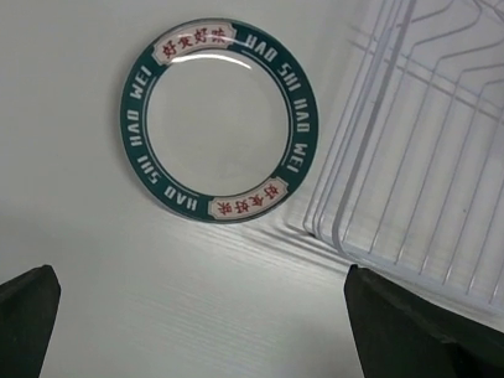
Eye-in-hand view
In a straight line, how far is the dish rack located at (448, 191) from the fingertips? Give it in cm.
The dish rack is located 43.3cm from the end effector's fingertips.
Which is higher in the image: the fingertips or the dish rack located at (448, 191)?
The dish rack located at (448, 191) is higher in the image.
